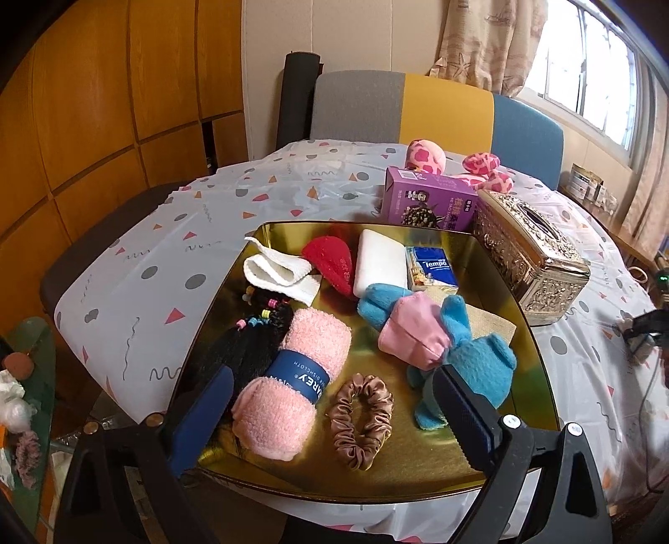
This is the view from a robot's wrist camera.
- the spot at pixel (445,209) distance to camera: 0.293 m
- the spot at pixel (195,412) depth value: 0.071 m
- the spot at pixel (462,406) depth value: 0.077 m
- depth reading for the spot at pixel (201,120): 0.879 m
